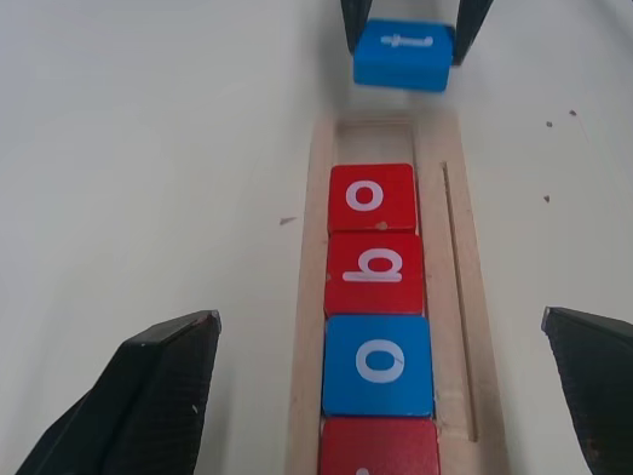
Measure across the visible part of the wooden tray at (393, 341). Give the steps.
Real size ≈ 5.5 cm
Edges: (295, 341), (490, 341)
Size in the image = 490 − 295 = 195 px
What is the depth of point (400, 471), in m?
0.110
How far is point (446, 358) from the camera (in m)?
0.128
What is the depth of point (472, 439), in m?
0.117
